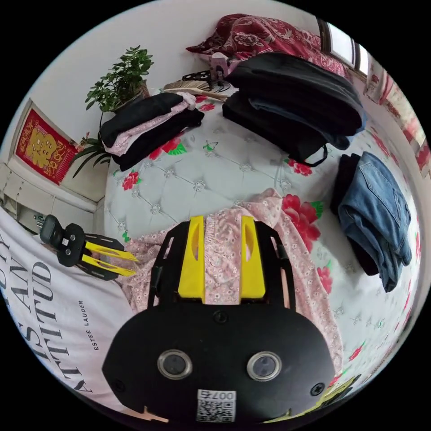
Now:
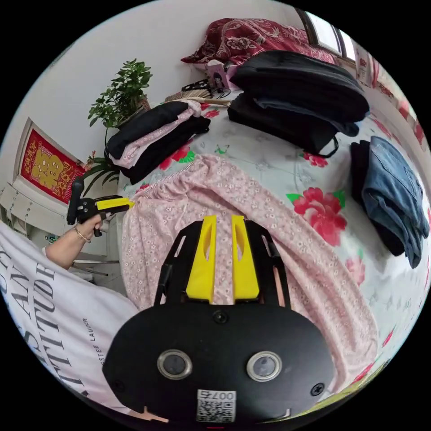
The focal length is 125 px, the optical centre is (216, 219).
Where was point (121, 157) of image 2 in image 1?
[113, 145]
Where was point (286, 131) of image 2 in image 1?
[275, 136]
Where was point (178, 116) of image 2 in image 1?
[172, 108]
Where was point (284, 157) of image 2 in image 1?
[268, 161]
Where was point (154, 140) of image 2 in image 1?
[146, 130]
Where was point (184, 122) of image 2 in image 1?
[177, 115]
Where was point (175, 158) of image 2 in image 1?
[165, 149]
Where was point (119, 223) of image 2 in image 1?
[107, 208]
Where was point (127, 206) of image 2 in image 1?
moved
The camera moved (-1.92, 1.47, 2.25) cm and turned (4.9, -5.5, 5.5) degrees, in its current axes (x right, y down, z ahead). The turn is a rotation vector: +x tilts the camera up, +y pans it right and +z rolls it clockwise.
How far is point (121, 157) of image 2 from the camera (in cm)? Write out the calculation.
Same point in image 1: (113, 145)
Lens distortion: too large to triangulate
Depth by eye ≈ 24.8 cm
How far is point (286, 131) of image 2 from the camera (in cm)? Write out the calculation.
Same point in image 1: (275, 136)
Lens distortion: too large to triangulate
Depth by eye ≈ 24.5 cm
